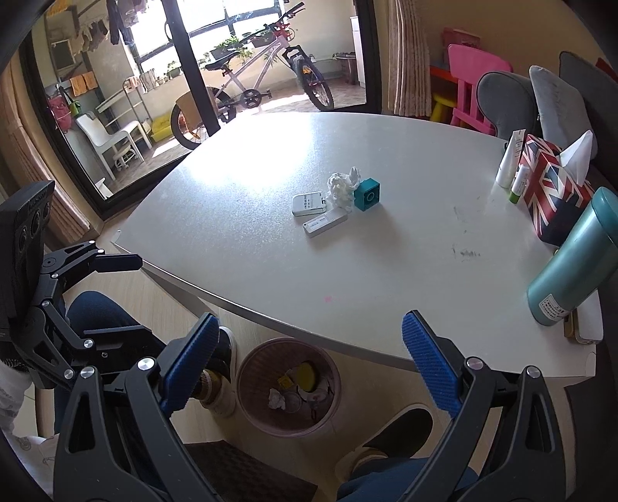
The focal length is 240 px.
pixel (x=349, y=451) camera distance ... 17 in
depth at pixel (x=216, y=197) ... 15 in
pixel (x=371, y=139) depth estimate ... 17 in
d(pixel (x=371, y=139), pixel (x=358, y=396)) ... 24 in
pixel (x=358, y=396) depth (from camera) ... 21 in
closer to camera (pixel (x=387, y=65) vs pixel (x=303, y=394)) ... pixel (x=303, y=394)
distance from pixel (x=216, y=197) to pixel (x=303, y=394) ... 20 in
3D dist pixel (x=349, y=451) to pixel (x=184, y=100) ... 77 in
